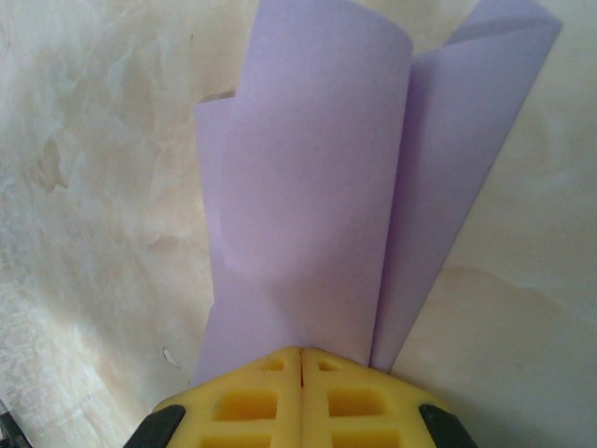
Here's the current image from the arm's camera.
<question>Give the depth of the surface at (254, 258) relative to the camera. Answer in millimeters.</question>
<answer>approx. 96 millimeters</answer>
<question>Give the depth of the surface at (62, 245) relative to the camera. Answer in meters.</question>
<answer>approx. 0.205 meters</answer>
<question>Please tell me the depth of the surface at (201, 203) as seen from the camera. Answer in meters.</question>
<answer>approx. 0.111 meters</answer>
